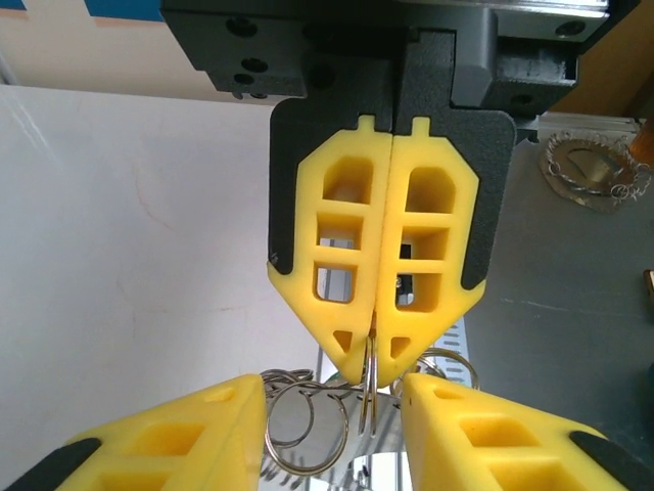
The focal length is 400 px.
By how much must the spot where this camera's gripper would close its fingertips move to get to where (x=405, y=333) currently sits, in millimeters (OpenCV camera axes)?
(17, -13, 4)

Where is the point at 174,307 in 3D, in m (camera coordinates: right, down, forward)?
(-0.188, 0.077, 0.491)

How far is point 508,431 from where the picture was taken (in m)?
0.070

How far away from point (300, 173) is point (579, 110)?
111.7 cm

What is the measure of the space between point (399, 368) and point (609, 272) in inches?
22.78

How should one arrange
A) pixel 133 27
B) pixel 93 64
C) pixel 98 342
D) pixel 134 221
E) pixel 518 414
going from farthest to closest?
pixel 93 64 > pixel 133 27 > pixel 134 221 > pixel 98 342 > pixel 518 414

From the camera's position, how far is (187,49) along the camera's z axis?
9.4cm

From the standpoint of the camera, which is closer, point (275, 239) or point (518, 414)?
point (518, 414)

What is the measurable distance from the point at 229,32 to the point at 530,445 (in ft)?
0.320

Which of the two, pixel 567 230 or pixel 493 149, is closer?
pixel 493 149

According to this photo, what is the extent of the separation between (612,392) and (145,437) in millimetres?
533

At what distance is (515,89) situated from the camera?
10.5 centimetres

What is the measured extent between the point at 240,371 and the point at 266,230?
0.203 metres

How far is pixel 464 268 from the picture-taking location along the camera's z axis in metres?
0.092

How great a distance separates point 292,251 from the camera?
0.092m

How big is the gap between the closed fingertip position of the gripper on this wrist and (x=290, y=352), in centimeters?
38.3

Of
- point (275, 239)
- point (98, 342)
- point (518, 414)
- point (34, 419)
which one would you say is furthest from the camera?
point (98, 342)

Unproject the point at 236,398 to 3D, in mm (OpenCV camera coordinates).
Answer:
(-18, 30, 78)

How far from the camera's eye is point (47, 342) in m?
0.459

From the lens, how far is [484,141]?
0.084 metres

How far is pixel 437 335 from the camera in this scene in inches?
3.88

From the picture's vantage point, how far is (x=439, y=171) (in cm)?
8.7

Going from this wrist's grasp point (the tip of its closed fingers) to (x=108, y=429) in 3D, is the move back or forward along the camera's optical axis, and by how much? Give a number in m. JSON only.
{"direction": "back", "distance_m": 0.025}

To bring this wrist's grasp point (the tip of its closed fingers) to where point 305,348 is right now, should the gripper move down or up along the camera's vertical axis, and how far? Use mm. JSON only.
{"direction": "down", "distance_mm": 85}

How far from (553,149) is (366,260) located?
0.730 m

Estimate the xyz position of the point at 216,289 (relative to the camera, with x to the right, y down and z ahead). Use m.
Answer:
(-0.141, 0.057, 0.508)

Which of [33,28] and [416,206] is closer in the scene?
[416,206]
